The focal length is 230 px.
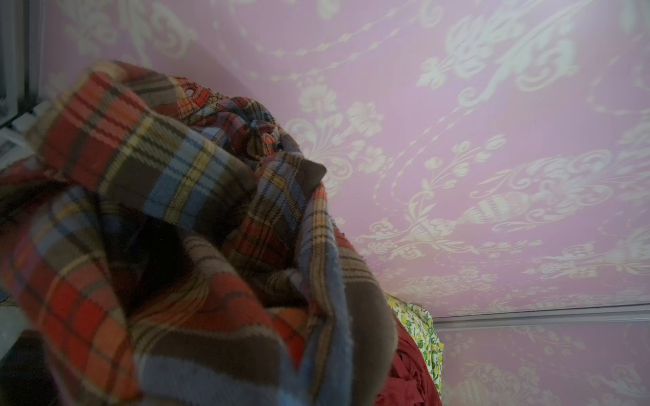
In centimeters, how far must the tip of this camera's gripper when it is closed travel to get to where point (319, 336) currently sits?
3.6

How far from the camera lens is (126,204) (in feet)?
0.263

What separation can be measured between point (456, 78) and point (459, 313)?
851mm

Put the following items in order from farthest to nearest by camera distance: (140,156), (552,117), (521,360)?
1. (521,360)
2. (552,117)
3. (140,156)

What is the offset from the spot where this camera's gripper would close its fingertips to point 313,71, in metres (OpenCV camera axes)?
(-0.009, -0.185, 0.162)

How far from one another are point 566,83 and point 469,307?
2.419 ft

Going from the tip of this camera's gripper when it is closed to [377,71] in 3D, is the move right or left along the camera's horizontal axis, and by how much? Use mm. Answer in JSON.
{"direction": "right", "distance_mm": 61}

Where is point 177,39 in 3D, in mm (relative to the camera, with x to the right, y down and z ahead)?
(-157, -161, 244)

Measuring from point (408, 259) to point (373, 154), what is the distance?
1.081ft

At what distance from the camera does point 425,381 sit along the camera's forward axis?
55.4 cm

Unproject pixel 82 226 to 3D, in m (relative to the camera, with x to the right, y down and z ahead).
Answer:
(-0.079, 0.008, 0.074)

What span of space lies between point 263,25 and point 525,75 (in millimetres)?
274

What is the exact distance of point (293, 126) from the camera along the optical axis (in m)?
0.310

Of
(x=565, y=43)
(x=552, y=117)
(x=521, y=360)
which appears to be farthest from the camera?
(x=521, y=360)

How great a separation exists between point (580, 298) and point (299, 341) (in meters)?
0.934

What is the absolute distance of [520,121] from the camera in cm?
27.4

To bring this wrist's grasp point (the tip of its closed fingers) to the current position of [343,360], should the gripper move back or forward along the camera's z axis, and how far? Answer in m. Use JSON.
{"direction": "back", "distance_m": 0.036}

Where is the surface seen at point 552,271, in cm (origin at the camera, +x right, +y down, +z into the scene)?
(53.7, 15.9, 53.2)

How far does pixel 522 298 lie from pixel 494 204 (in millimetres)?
489

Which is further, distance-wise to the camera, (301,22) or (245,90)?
(245,90)

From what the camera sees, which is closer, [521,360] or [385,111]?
[385,111]

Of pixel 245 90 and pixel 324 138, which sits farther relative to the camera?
pixel 324 138

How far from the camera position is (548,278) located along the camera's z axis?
1.826 feet

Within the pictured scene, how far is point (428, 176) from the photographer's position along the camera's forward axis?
35.3 cm

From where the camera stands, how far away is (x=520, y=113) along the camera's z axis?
0.267 metres

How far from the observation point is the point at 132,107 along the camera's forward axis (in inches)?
3.27

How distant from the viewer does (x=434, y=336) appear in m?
0.750
